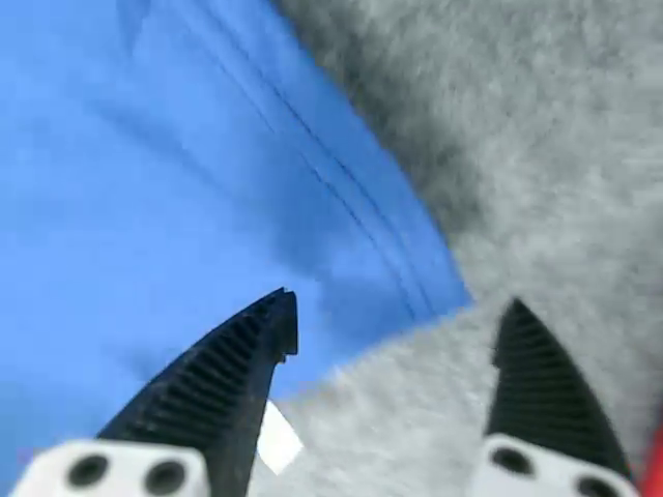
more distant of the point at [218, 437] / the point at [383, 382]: point at [383, 382]
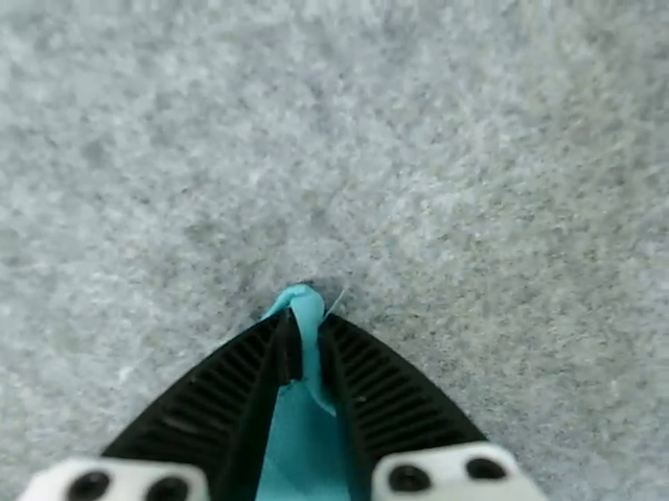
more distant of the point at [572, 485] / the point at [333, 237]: point at [572, 485]
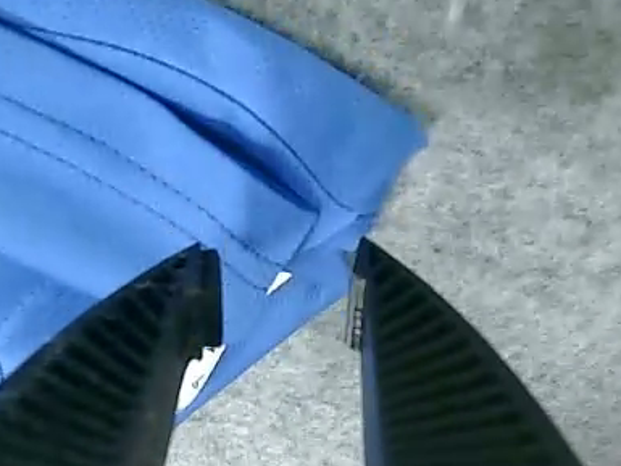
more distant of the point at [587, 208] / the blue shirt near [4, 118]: point at [587, 208]
